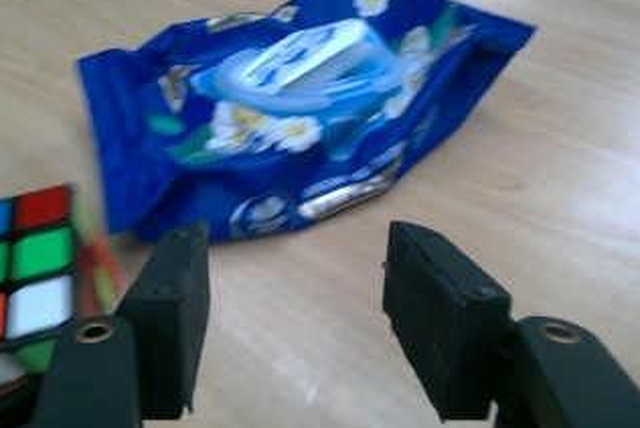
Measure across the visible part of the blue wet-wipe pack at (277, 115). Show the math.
Physical size ≈ 20.6 cm
Endpoints: (100, 164), (522, 48)
Size in pixels = √((522 − 100)² + (164 − 48)²) = 438 px
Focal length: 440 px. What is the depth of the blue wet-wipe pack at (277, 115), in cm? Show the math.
Depth = focal length × physical size ÷ size in pixels = 440 × 20.6 ÷ 438 = 20.7 cm
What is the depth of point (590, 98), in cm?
24.9
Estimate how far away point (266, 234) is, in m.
0.200
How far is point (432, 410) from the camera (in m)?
0.149
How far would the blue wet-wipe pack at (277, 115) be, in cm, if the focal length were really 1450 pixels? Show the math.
Depth = focal length × physical size ÷ size in pixels = 1450 × 20.6 ÷ 438 = 68.2 cm
